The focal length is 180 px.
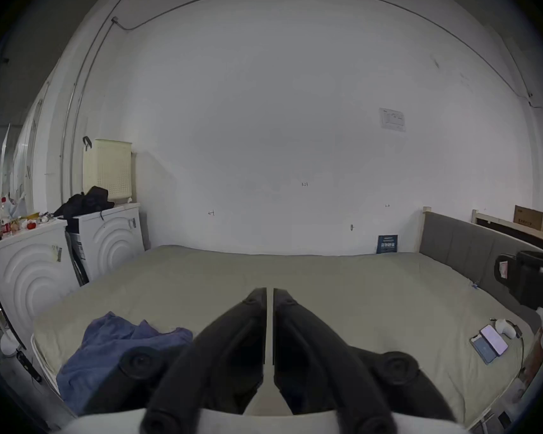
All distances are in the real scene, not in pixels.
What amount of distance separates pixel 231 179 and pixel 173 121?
2.238 feet

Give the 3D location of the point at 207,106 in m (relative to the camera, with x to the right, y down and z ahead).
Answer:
(-0.458, -0.787, 1.080)

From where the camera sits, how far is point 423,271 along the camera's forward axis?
75.0 centimetres

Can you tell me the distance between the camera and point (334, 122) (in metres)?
1.044

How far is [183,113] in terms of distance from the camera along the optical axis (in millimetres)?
1100

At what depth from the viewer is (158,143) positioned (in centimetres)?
116.1

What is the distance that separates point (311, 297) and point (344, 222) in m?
0.642

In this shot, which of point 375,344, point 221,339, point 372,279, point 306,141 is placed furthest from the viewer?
point 306,141

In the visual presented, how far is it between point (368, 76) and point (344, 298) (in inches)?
58.11

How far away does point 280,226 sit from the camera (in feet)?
3.912

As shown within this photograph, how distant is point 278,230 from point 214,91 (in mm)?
1100

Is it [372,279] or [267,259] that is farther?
[267,259]

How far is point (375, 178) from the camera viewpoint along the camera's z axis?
1.085 m

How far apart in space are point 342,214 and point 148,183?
1.502 m

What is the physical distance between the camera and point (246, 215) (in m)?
1.197

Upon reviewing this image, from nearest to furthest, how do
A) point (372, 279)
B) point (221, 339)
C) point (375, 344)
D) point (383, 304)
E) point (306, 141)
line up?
point (221, 339)
point (375, 344)
point (383, 304)
point (372, 279)
point (306, 141)

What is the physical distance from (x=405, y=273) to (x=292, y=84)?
54.00 inches

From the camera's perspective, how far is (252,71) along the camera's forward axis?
1.003 m

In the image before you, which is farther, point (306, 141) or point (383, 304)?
point (306, 141)

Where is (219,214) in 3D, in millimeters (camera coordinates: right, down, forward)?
(-359, -18, 1213)

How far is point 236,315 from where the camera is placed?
0.079 metres

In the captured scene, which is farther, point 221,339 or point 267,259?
point 267,259

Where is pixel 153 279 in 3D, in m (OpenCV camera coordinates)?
(-0.582, 0.313, 0.736)
